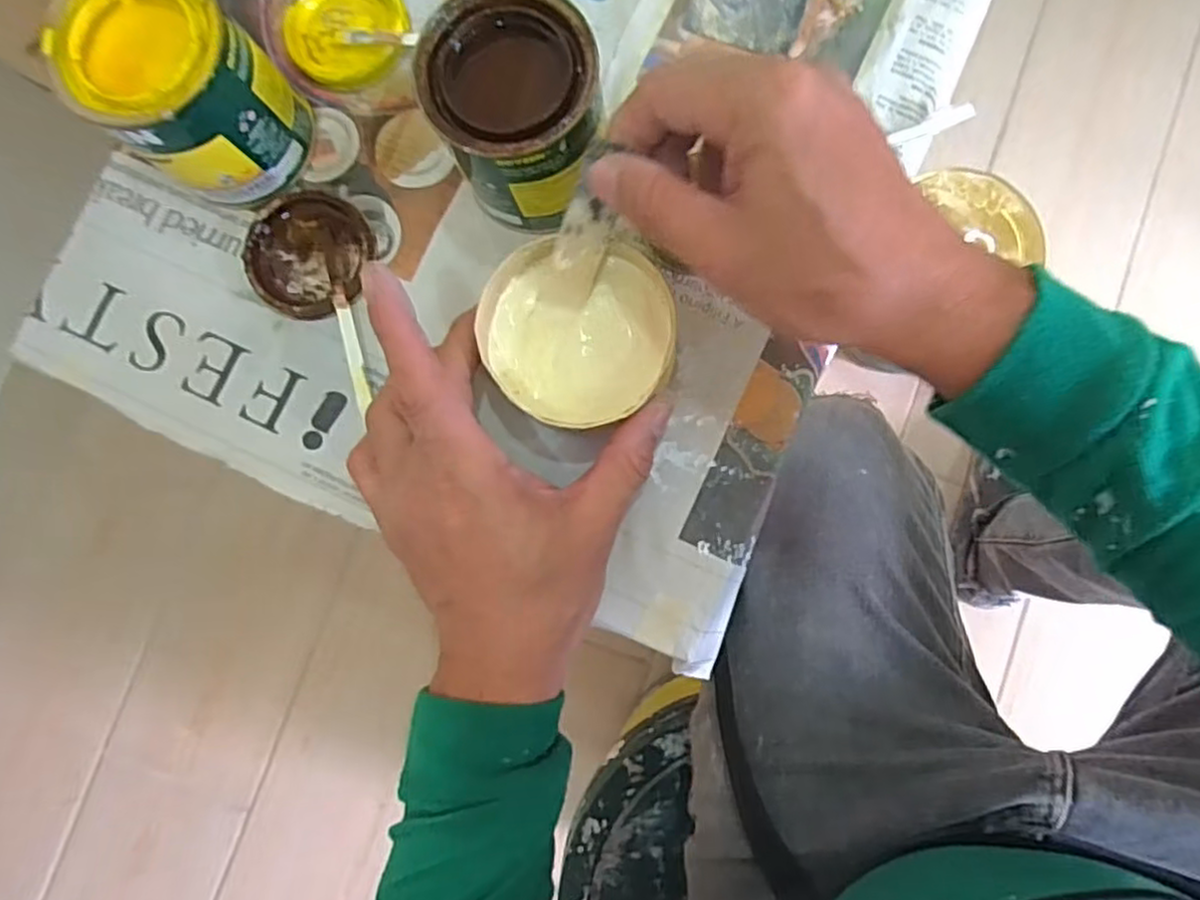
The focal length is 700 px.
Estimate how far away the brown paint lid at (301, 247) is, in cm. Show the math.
Edge pixels: (241, 255), (377, 255)
True span ≈ 6.6 cm
Apparent span = 377 - 241 = 136 px
Distance from the camera = focal length · true span / apparent span = 700 · 6.6 / 136 = 34.0 cm
